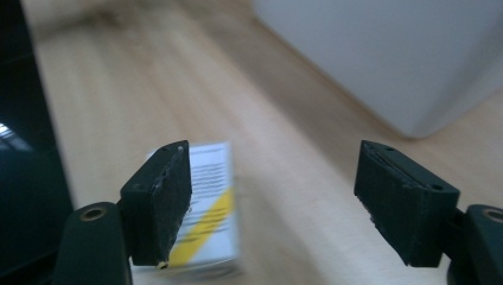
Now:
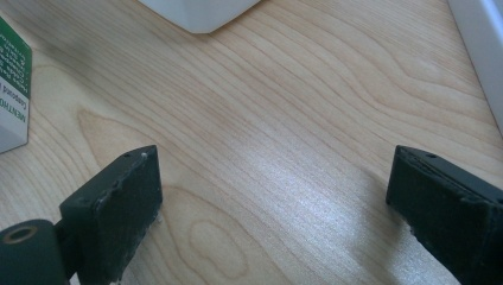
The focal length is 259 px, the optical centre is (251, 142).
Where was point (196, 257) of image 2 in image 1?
out of view
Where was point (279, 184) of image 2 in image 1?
out of view
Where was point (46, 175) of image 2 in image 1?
out of view
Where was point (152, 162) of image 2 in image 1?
on the gripper
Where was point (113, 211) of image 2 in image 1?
on the gripper
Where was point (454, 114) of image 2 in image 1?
out of view
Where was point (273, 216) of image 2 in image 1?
out of view
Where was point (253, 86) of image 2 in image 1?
hidden
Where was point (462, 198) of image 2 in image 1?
on the gripper
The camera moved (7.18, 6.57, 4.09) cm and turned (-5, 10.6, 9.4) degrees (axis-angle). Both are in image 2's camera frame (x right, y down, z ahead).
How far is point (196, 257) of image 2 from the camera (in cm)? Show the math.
Match in image 1: out of view, so can't triangulate
Depth ≈ 9.2 cm
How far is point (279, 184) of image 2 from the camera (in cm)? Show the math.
Match in image 1: out of view, so can't triangulate
Depth ≈ 10.4 cm
